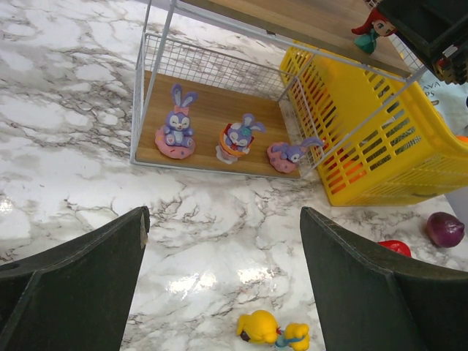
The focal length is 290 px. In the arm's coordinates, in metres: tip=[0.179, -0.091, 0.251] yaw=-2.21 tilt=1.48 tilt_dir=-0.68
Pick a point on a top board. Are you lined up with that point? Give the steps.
Top board: at (320, 23)
Where the gripper would land if lowered vertically: (144, 302)
Offset right in the image ≈ 0.101 m
Offset up in the image ≈ 0.247 m
Image right, in the arm's axes = (cos(yaw), sin(yaw)) = (cos(-2.21), sin(-2.21)) = (-0.597, -0.803)
Image up, in the arm's axes = (-sin(yaw), cos(yaw)) = (0.803, -0.597)
Move = offset right × image right + offset up × image up = 0.101 × (-0.597, -0.803) + 0.247 × (0.803, -0.597) = (0.138, -0.229) m
New position = tip + move = (0.179, -0.091) + (0.138, -0.229) = (0.317, -0.320) m
Length of the move = √(0.138² + (-0.229)²) = 0.267 m
Lined up (within 0.02 m)? 0.267 ≥ 0.02, so no
